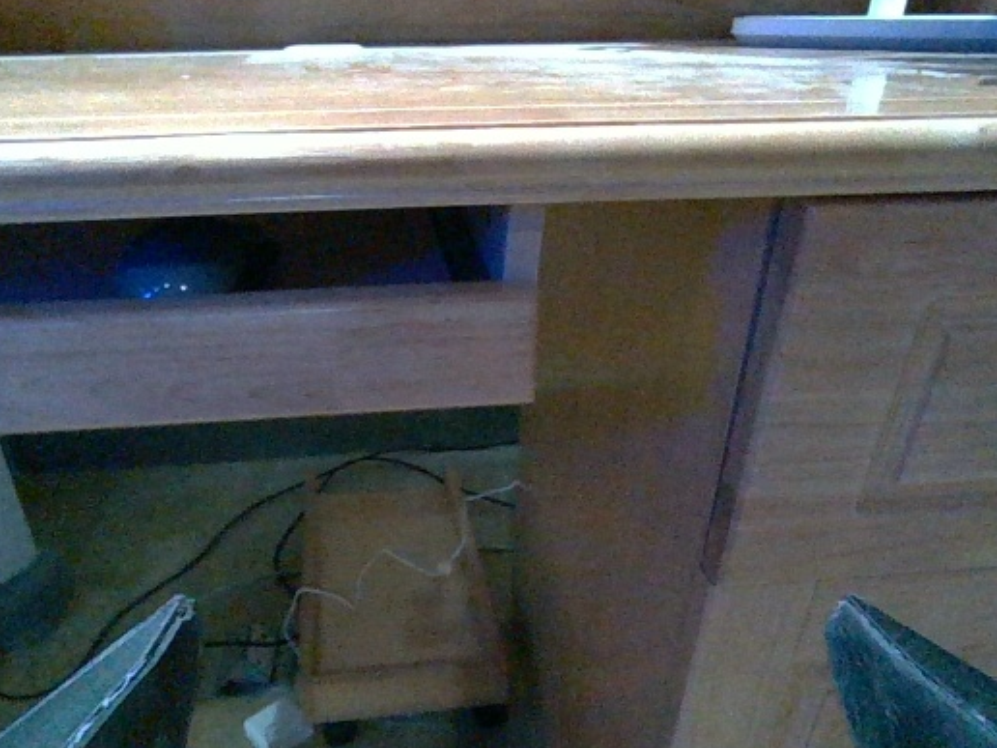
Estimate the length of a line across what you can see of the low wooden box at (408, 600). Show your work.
Actual span ≈ 26.9 cm
Edge pixels: (299, 610), (490, 593)
Apparent span = sqrt((490 - 299)^2 + (610 - 593)^2) = 192 px
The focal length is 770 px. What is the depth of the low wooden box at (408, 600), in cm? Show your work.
Distance = focal length * actual span / apparent span = 770 * 26.9 / 192 = 107.9 cm
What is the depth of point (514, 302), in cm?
30.6
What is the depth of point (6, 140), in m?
0.260
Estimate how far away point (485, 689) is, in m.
0.956
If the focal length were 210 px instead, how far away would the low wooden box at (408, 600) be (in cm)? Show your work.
Distance = focal length * actual span / apparent span = 210 * 26.9 / 192 = 29.4 cm
